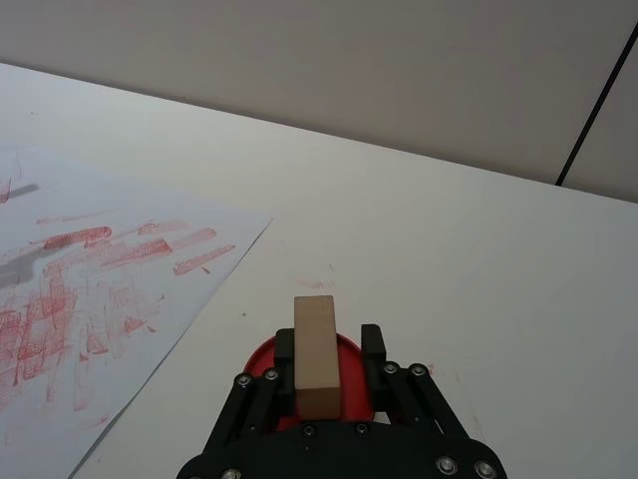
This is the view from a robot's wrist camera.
30 cm — is the stamp at column 316, row 353 closer than that to the camera?
yes
Is point column 216, row 406 farther from the camera than point column 536, row 120, or is it the other way around?
point column 536, row 120
Would you say point column 599, row 280 or point column 119, row 312 is farther from the camera?
point column 599, row 280
How far does the camera sit from point column 103, row 279?
24.0 cm
